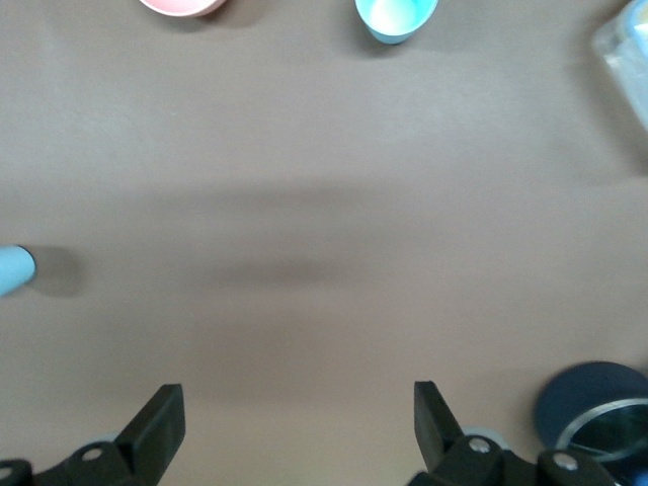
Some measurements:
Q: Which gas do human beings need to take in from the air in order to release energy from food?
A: Human beings need to take in oxygen.
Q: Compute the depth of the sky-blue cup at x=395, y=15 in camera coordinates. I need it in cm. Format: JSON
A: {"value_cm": 43.2}
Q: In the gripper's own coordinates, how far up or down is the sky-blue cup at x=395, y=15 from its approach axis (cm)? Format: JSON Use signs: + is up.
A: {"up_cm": 28.1}
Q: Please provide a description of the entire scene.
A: A plain greyish-beige surface is seen from above, with its centre left empty. Around the edges are a pink, round-rimmed object, a light blue cup, a clear container with blue at its rim, a light blue cylindrical object and a dark round object with a silvery rim. Two black gripper fingers extend into view from the bottom.
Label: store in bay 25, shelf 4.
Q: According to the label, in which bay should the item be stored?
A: Bay 25.
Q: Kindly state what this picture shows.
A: The picture shows a mostly empty greyish-beige surface with several objects around its edges and two black gripper fingers at the bottom.
